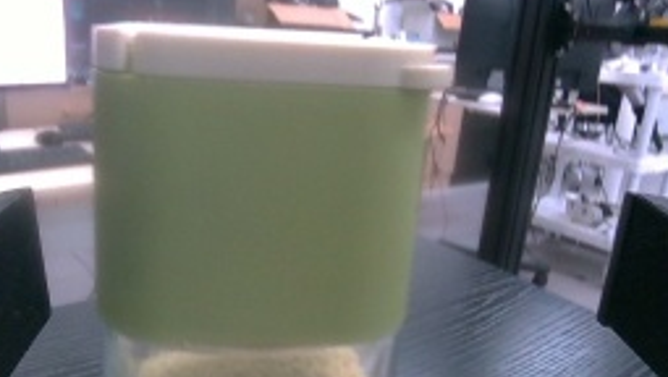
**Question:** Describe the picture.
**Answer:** A green container with a pale lid and a clear lower part stands on a dark wood-grain table between two black gripper fingers, with a cluttered workspace and white shelves behind it.

**Question:** i need the depth for the container at (260,218)
Answer in cm. Leave out the unit.
**Answer:** 9

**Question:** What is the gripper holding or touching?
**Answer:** Nothing, as far as can be seen

**Question:** what is distance of the surface at (648,171) to the camera
Answer in cm. Leave out the unit.
**Answer:** 229

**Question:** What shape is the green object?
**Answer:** It is boxy with rounded corners.

**Question:** How far is the container at (260,218) away from the surface at (87,132) in cm? Leave out the unit.
**Answer:** 159

